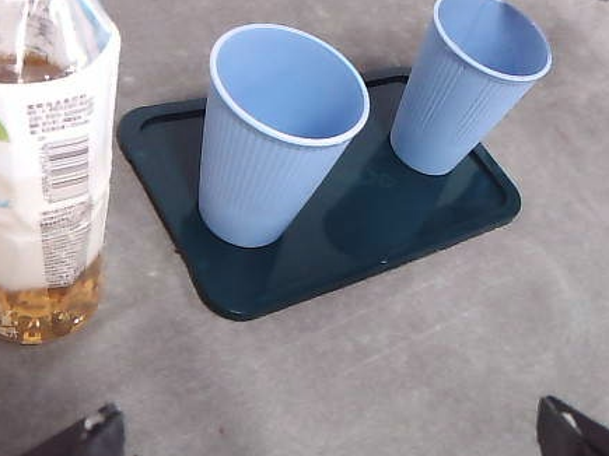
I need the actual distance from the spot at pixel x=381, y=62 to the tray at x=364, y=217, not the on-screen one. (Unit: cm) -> Around 17.4 centimetres, point to point.
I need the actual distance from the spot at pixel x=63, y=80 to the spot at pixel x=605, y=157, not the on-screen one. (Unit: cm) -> Around 49.8 centimetres, point to point.
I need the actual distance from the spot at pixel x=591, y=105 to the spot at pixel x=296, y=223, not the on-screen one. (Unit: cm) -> Around 35.8 centimetres, point to point.
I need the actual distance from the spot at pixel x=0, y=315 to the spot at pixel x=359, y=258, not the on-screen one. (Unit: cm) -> Around 20.9 centimetres, point to point.
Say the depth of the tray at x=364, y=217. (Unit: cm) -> It's roughly 43.2 centimetres from the lens.
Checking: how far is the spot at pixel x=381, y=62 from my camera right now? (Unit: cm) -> Somewhere near 54.3 centimetres.
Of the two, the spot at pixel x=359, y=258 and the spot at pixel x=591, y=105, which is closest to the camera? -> The spot at pixel x=359, y=258 is nearer the lens.
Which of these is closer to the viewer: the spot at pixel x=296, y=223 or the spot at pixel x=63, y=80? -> The spot at pixel x=63, y=80, I think.
